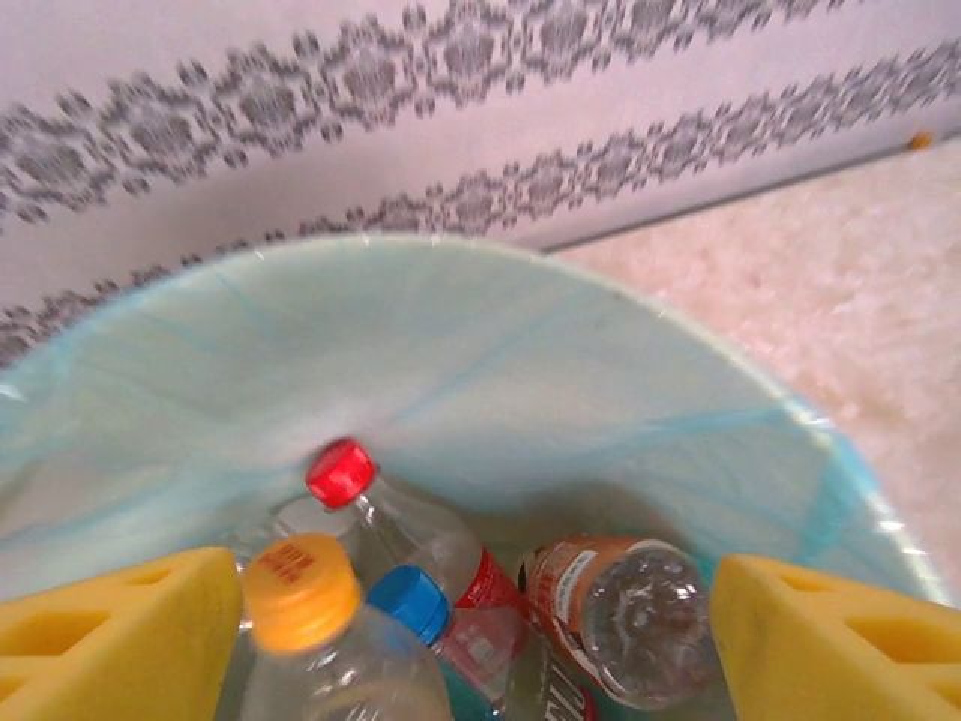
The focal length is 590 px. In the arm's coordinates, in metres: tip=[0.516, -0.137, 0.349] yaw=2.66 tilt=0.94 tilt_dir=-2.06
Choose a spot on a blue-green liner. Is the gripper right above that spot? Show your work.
Blue-green liner: pixel (452, 346)
Going straight down, the gripper lands at: (470, 636)
Offset right in the picture ≈ -0.006 m
Offset up in the picture ≈ 0.088 m
Picture right, in the arm's axes = (cos(yaw), sin(yaw)) = (cos(2.66), sin(2.66)) = (-0.886, 0.463)
Picture up, in the arm's axes = (-sin(yaw), cos(yaw)) = (-0.463, -0.886)
Move = offset right · picture right + offset up · picture up = -0.006 · (-0.886, 0.463) + 0.088 · (-0.463, -0.886) = (-0.035, -0.081) m
Target = tip + move = (0.516, -0.137) + (-0.035, -0.081) = (0.481, -0.218) m
Length of the move = √((-0.035)² + (-0.081)²) = 0.088 m
Lined up (within 0.02 m)? 0.088 ≥ 0.02, so no
